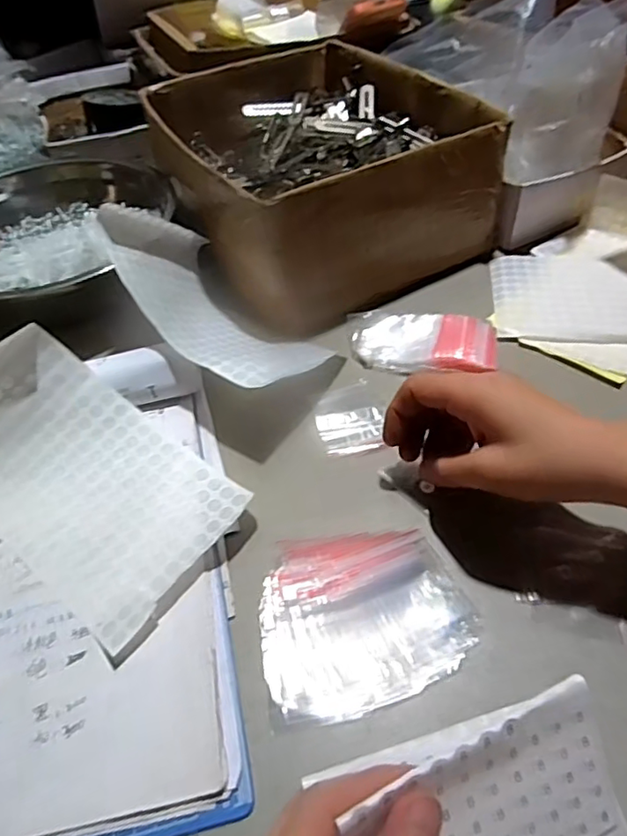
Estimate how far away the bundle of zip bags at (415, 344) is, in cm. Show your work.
Edges: (350, 344), (496, 344)
Physical size ≈ 12.2 cm
Size in pixels = 496 - 350 = 146 px
Focal length ≈ 580 px
Depth = focal length × physical size / size in pixels = 580 × 12.2 / 146 = 48.5 cm
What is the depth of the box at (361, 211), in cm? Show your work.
Edges: (149, 133), (508, 133)
Physical size ≈ 36.6 cm
Size in pixels = 508 - 149 = 359 px
Depth = focal length × physical size / size in pixels = 580 × 36.6 / 359 = 59.1 cm
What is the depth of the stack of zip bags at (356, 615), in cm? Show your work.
Edges: (259, 626), (480, 626)
Physical size ≈ 12.7 cm
Size in pixels = 480 - 259 = 221 px
Depth = focal length × physical size / size in pixels = 580 × 12.7 / 221 = 33.3 cm
